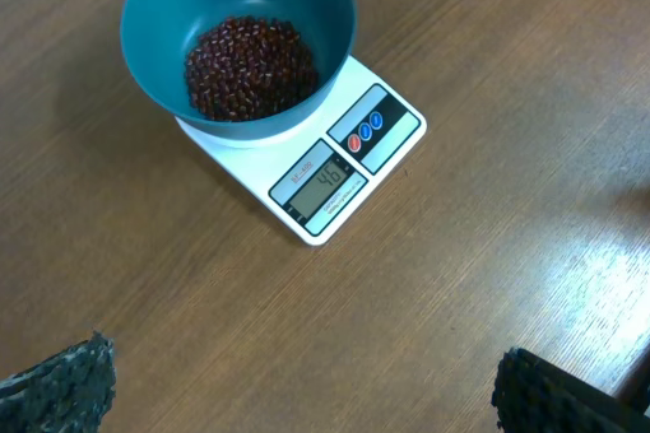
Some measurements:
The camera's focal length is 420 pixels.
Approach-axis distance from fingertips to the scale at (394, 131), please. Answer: Close to 289 mm.
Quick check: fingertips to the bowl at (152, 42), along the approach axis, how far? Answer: Estimated 278 mm.
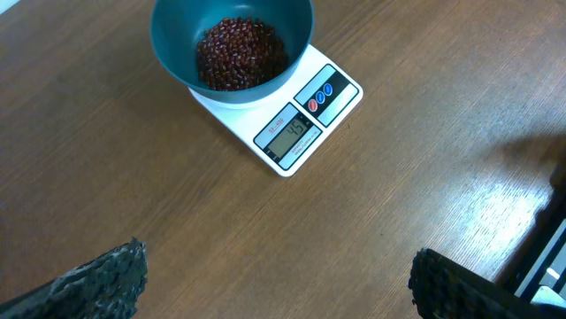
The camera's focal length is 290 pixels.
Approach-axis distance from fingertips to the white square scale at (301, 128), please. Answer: Close to 261 mm.
